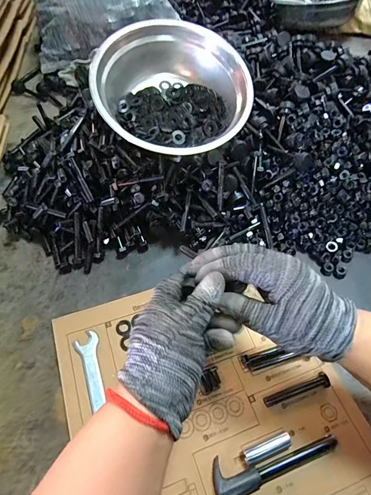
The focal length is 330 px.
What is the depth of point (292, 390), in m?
0.37
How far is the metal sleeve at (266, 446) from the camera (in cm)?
34.2
